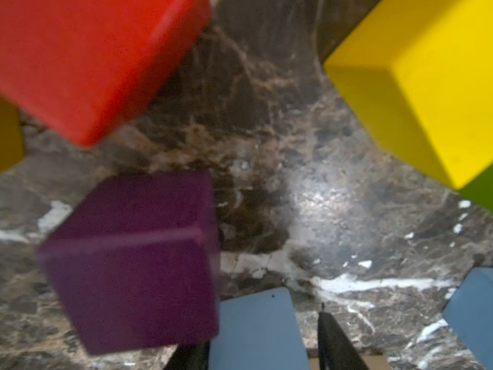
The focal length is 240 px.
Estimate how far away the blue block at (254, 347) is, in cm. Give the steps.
True size ≈ 3.1 cm
Endpoints: (209, 347), (304, 347)
Size in the image = 304 − 209 = 95 px
Depth = focal length × true size ÷ size in the image = 240 × 3.1 ÷ 95 = 7.8 cm
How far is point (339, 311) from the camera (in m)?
0.11
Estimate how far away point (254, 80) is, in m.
0.06
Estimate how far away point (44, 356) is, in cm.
9.1
